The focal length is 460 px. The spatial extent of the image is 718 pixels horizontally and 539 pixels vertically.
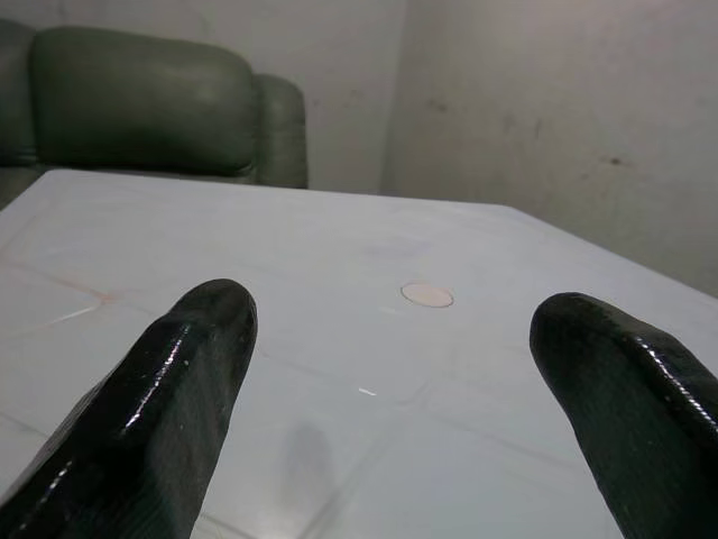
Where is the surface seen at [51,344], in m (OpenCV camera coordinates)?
(-0.199, 0.051, 0.288)

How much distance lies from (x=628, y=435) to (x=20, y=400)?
0.28 meters

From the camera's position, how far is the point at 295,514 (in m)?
0.20

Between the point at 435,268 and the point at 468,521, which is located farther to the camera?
the point at 435,268

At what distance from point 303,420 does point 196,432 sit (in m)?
0.20

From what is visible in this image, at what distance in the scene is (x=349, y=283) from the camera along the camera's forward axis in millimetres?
443

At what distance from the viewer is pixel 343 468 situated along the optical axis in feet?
0.75

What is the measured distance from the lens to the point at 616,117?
2.883 feet

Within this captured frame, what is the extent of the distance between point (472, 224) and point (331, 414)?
566mm

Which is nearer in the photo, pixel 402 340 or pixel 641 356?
pixel 641 356

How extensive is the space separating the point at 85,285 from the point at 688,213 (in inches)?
35.50

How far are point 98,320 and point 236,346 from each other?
0.28 m

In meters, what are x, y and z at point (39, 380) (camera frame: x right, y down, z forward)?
(-0.183, 0.066, 0.256)

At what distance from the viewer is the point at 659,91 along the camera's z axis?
2.708 ft

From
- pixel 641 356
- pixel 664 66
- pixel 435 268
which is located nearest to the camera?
pixel 641 356

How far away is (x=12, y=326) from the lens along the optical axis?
300 mm

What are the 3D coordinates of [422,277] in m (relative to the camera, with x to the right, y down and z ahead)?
(0.061, 0.014, 0.482)

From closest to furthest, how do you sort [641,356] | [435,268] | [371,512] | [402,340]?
1. [641,356]
2. [371,512]
3. [402,340]
4. [435,268]

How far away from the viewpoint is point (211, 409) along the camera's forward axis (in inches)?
2.99

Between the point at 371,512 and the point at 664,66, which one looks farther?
the point at 664,66

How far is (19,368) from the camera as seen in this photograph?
10.33 inches

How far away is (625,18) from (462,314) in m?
0.79

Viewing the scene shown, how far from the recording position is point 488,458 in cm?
25.1
